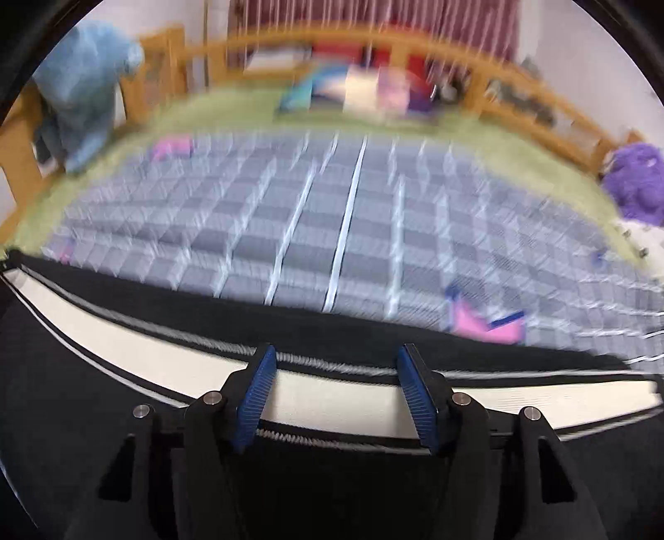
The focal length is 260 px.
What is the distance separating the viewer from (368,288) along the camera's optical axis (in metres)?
0.18

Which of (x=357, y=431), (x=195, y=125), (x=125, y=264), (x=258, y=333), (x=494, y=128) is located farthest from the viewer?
(x=494, y=128)

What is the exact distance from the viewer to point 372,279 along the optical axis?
0.18 metres

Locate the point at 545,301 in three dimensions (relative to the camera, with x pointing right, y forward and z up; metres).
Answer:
(0.198, 0.184, -0.017)

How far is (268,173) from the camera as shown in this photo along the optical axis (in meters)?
0.24

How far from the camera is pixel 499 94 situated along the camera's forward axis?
1060 mm

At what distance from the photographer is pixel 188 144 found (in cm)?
34.8

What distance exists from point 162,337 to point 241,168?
0.20 meters

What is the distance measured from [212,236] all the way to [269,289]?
0.08 m

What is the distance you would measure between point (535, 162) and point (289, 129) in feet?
2.14

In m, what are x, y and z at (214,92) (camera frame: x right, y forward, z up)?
(-0.449, 0.666, 0.703)

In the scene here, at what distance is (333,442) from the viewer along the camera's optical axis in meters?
0.10

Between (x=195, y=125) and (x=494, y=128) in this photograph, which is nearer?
(x=195, y=125)

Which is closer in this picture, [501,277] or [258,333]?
[258,333]

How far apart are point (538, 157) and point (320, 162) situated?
739 mm

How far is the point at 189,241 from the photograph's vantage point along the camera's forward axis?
191 mm

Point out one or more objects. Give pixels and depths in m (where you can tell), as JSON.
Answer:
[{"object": "grey checked blanket", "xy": [353, 232], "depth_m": 0.203}, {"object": "purple plush", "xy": [635, 182]}, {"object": "colourful pillow", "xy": [353, 91], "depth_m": 0.437}]

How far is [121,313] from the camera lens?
0.13 meters
